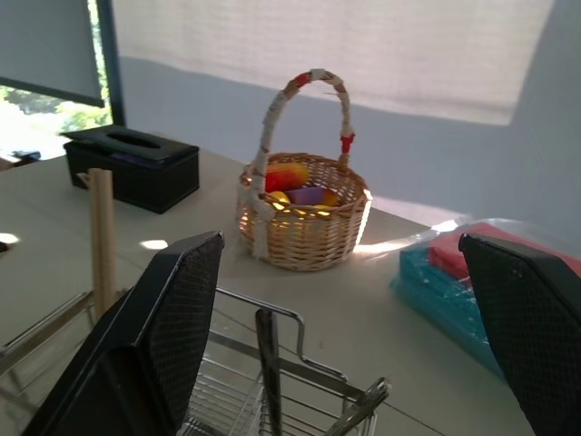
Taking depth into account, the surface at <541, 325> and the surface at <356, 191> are 50.6 centimetres apart.
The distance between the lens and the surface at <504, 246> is 8.5 centimetres.
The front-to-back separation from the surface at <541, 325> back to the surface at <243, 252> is 46.2 centimetres.
